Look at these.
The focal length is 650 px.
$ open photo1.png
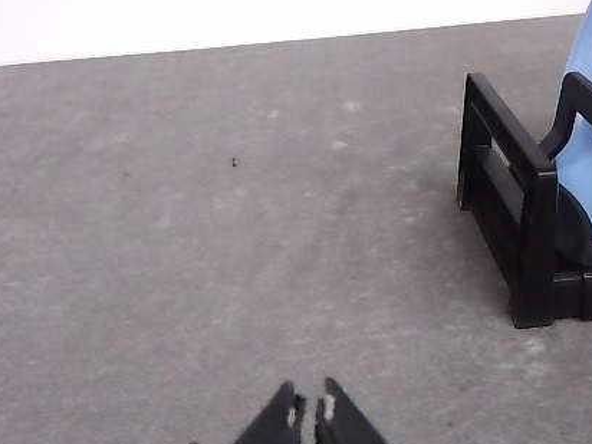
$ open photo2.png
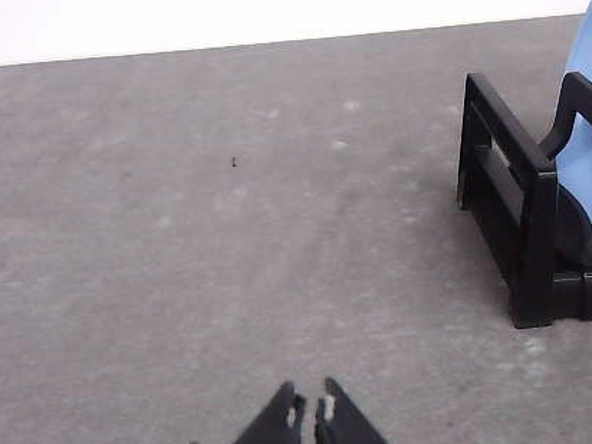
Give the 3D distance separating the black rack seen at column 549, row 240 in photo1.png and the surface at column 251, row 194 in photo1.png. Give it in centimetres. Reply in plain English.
The direct distance between the black rack seen at column 549, row 240 in photo1.png and the surface at column 251, row 194 in photo1.png works out to 20.6cm.
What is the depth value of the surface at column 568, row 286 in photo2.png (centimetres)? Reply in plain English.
Along the camera's viewing axis, the surface at column 568, row 286 in photo2.png is 29.3cm out.
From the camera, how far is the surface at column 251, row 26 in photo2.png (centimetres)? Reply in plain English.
The surface at column 251, row 26 in photo2.png has a depth from the camera of 70.2cm.
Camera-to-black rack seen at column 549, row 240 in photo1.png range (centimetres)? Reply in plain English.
In camera coordinates, the black rack seen at column 549, row 240 in photo1.png has a depth of 27.8cm.
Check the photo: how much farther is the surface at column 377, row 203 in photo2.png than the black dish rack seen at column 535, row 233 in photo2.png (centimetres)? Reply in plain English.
Measured from the camera, the surface at column 377, row 203 in photo2.png sits behind the black dish rack seen at column 535, row 233 in photo2.png by 13.0cm.
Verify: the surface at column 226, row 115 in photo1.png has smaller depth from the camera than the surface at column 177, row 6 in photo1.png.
yes
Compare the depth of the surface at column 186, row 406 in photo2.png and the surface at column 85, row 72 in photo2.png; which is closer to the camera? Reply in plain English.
In the depth comparison of the surface at column 186, row 406 in photo2.png and the surface at column 85, row 72 in photo2.png, the closer one is the surface at column 186, row 406 in photo2.png.
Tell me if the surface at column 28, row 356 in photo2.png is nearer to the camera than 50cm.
yes
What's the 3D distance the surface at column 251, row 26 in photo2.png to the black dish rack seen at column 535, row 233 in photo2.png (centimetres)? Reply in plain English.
The actual distance between the surface at column 251, row 26 in photo2.png and the black dish rack seen at column 535, row 233 in photo2.png is close to 49.8cm.
